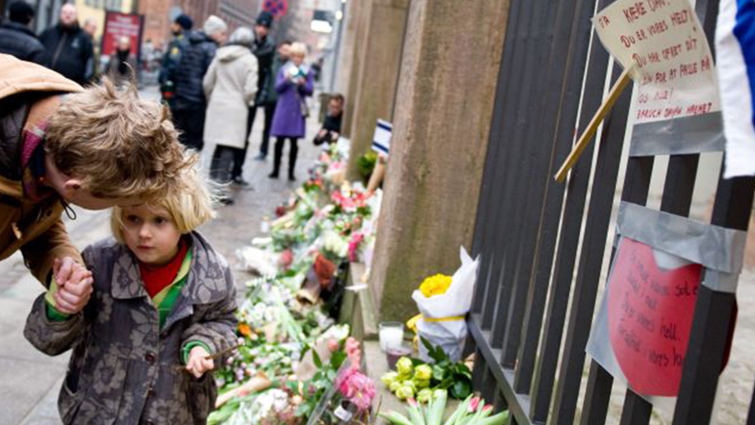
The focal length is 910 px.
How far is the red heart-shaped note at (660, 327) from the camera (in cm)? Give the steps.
Endpoints: (657, 255), (630, 387)
Actual size ≈ 26.3 cm
Size in pixels = sqrt((657 - 630)^2 + (387 - 255)^2) = 135 px
Distance from the camera = focal length * actual size / size in pixels = 910 * 26.3 / 135 = 177.3 cm
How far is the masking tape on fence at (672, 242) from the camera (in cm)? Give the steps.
Endpoints: (616, 232), (742, 264)
Actual size ≈ 22.9 cm
Size in pixels = sqrt((742 - 616)^2 + (264 - 232)^2) = 130 px
Distance from the camera = focal length * actual size / size in pixels = 910 * 22.9 / 130 = 160.3 cm
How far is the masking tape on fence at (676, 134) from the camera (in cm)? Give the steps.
Endpoints: (629, 141), (723, 130)
Actual size ≈ 17.3 cm
Size in pixels = sqrt((723 - 629)^2 + (141 - 130)^2) = 95 px
Distance from the camera = focal length * actual size / size in pixels = 910 * 17.3 / 95 = 165.7 cm
